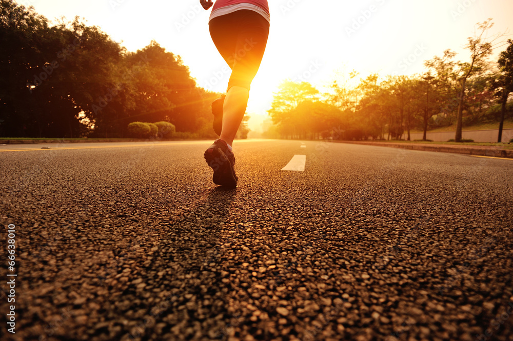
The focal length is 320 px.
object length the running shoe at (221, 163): 0.24 metres.
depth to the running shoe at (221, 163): 1.57 metres.
